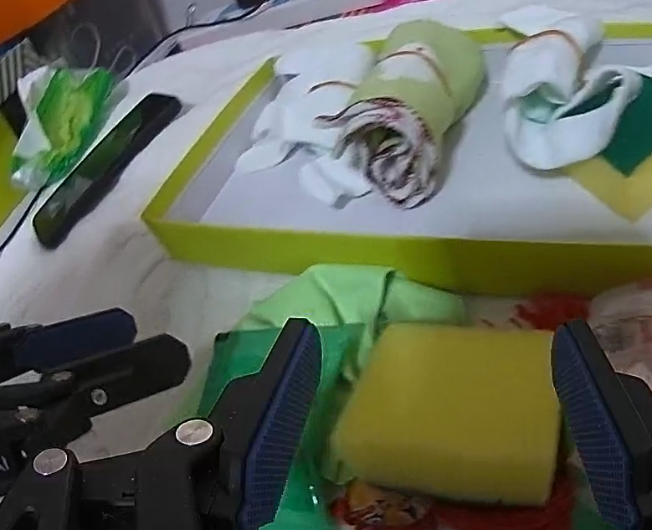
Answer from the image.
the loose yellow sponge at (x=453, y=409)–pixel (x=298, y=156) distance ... 19.2 cm
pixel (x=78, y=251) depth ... 33.8 cm
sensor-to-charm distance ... not in frame
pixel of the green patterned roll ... (x=411, y=116)
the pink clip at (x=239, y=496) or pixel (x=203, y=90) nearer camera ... no pink clip in this image
